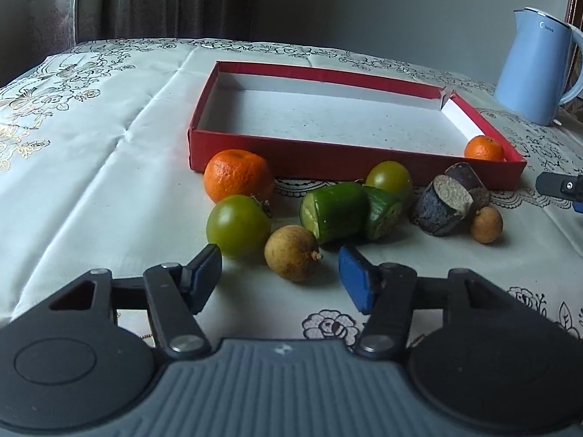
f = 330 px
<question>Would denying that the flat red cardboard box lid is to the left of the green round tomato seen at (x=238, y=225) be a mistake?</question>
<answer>no</answer>
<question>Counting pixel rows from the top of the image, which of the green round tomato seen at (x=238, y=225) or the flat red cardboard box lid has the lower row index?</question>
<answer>the flat red cardboard box lid</answer>
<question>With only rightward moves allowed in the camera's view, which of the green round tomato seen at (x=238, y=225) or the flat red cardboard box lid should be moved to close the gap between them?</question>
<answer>the green round tomato</answer>
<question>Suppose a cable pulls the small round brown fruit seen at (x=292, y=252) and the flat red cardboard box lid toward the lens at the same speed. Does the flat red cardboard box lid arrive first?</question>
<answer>no</answer>
